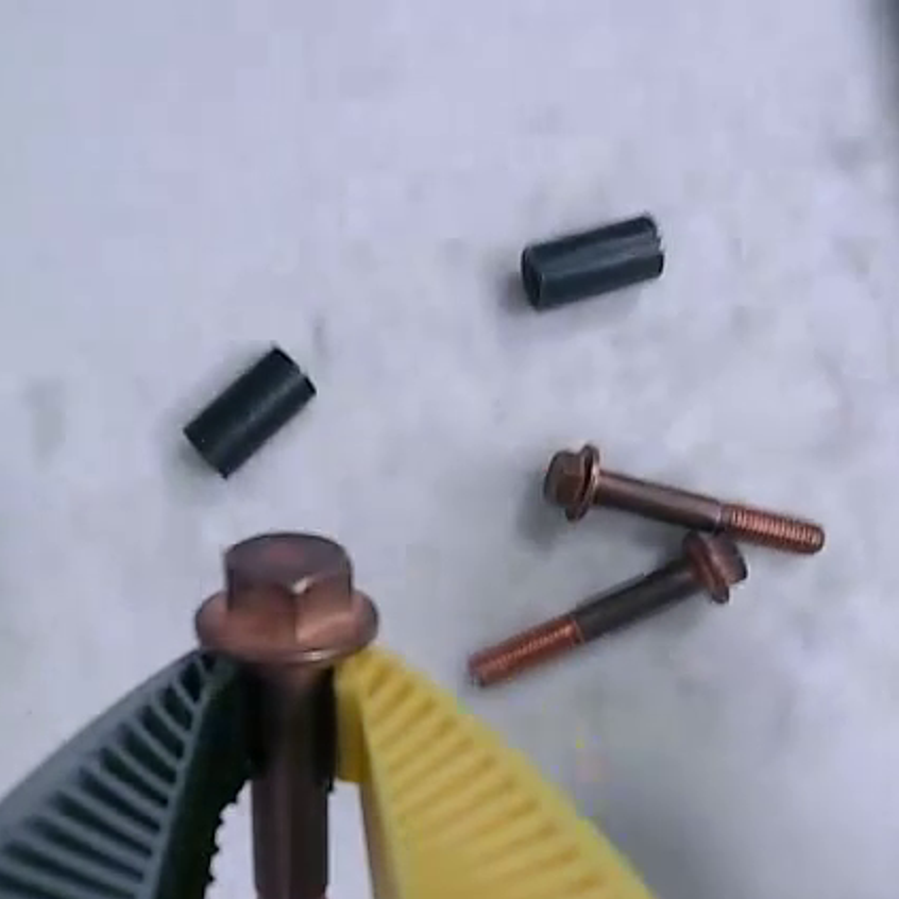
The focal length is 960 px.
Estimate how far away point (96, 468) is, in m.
0.260
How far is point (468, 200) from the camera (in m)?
0.263
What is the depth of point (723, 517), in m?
0.248
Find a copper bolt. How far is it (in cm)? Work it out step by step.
Location: (708, 568)
Edges: (499, 642), (741, 554)
Apparent size = √((741 - 499)² + (642 - 554)²) = 258 px
Actual size ≈ 6.4 cm
Distance from the camera = focal length · actual size / apparent size = 960 · 6.4 / 258 = 23.8 cm
